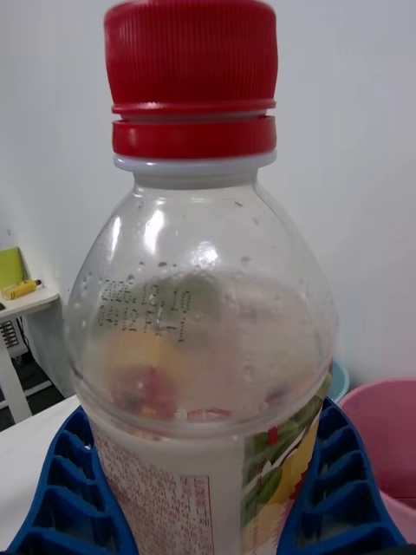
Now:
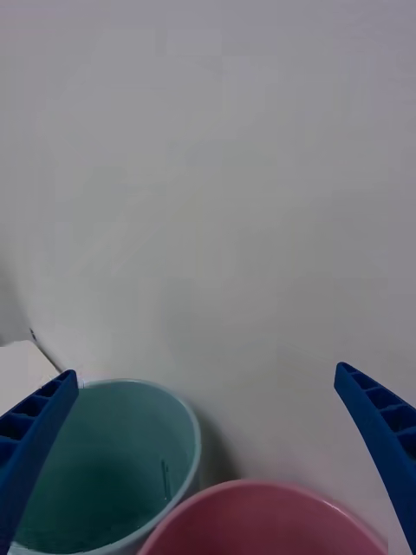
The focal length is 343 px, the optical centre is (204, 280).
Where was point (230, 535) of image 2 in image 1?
[382, 423]
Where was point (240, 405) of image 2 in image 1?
[363, 344]
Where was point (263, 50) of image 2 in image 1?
[357, 102]
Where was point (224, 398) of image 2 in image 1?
[349, 344]
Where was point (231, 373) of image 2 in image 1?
[353, 320]
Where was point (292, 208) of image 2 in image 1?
[389, 188]
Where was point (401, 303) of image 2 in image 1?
out of view
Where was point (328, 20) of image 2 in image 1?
[398, 81]
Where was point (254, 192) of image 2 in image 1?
[359, 185]
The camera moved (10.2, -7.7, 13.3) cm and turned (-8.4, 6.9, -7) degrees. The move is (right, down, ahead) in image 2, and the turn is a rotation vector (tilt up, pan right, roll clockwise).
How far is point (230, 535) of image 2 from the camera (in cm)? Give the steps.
Same point in image 1: (382, 423)
Lens distortion: too large to triangulate
Estimated depth ~ 24.9 cm
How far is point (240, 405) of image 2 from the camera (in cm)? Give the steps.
Same point in image 1: (363, 344)
Lens distortion: small
With the camera's turn undone = (363, 344) rotated by (8.4, -6.9, 7) degrees = (307, 307)
Shift in y = 307 - 405 = -98 px
Pixels from centre = 307 - 280 = 27 px
Depth = (focal length * move down - pixels from centre * move ahead) / shift = (343 * (-7.7) - 27 * 13.3) / (-98) = (-2641.1 - 359.1) / (-98) = -3000.2 / (-98) = 30.6 cm
